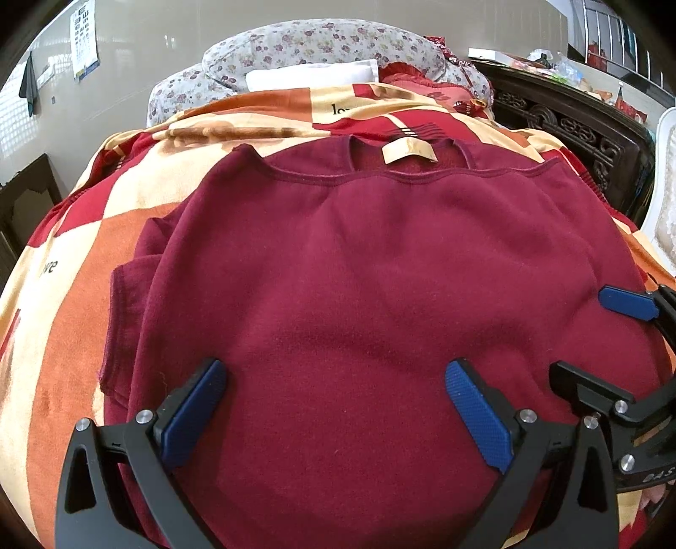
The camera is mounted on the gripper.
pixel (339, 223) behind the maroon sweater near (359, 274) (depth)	23 mm.
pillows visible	Yes.
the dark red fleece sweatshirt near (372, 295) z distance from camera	126 mm.
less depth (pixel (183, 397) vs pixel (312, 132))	Pixel (183, 397).
